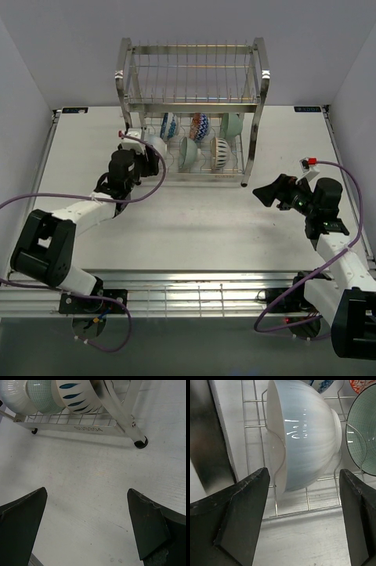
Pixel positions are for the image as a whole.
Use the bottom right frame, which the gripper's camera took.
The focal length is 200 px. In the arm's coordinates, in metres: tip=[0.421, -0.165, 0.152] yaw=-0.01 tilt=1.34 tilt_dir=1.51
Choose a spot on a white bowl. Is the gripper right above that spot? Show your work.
White bowl: pixel (304, 431)
Going straight down, the gripper lands at: (299, 481)
Error right in the image ≈ -0.001 m
Error up in the image ≈ 0.031 m
Image right, in the arm's axes = (cos(yaw), sin(yaw)) = (cos(-0.01), sin(-0.01)) = (1.000, -0.010)
Image up, in the arm's axes = (-sin(yaw), cos(yaw)) = (0.010, 1.000)
Move = error right × image right + error up × image up = -0.001 × (1.000, -0.010) + 0.031 × (0.010, 1.000) = (-0.001, 0.031) m
Target = tip + move = (0.421, -0.165) + (-0.001, 0.031) = (0.420, -0.134) m
Length of the move = √((-0.001)² + 0.031²) = 0.031 m
Lined up (within 0.02 m)? 0.031 ≥ 0.02, so no
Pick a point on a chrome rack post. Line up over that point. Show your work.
Chrome rack post: pixel (193, 404)
Going straight down, the gripper lands at: (299, 481)
Error right in the image ≈ -0.058 m
Error up in the image ≈ 0.004 m
Image right, in the arm's axes = (cos(yaw), sin(yaw)) = (cos(-0.01), sin(-0.01)) = (1.000, -0.010)
Image up, in the arm's axes = (-sin(yaw), cos(yaw)) = (0.010, 1.000)
Move = error right × image right + error up × image up = -0.058 × (1.000, -0.010) + 0.004 × (0.010, 1.000) = (-0.058, 0.005) m
Target = tip + move = (0.421, -0.165) + (-0.058, 0.005) = (0.363, -0.160) m
Length of the move = √((-0.058)² + 0.005²) = 0.058 m
Lined up already (within 0.02 m)? 0.058 ≥ 0.02, so no
